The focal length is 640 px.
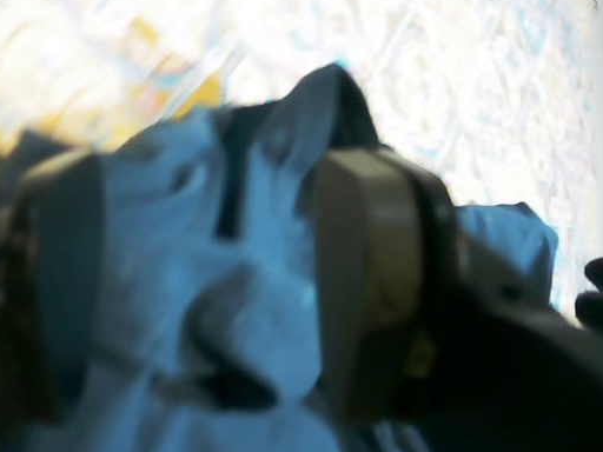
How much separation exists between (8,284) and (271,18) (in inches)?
10.32

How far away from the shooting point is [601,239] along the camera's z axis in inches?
31.69

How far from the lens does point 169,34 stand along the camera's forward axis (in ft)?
0.861

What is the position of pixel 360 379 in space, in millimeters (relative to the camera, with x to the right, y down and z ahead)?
(8, 22, 93)

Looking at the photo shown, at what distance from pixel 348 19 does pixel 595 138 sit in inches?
21.67

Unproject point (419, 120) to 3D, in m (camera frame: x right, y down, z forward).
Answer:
(0.077, -0.071, 0.442)

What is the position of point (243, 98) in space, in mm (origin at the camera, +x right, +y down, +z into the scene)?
(-28, -59, 296)

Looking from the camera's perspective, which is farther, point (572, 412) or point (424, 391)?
point (424, 391)

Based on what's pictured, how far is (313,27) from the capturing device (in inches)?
13.67

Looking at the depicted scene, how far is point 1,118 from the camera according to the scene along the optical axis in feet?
0.655

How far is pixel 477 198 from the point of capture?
0.511 meters

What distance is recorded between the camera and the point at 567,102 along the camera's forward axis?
2.385ft

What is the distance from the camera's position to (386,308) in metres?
0.088

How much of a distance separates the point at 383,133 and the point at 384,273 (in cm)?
31.9

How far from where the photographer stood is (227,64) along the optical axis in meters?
0.289

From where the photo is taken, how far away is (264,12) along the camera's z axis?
1.032 ft

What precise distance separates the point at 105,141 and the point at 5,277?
0.147 metres

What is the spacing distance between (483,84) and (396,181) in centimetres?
47.6

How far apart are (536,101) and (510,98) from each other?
2.92 inches
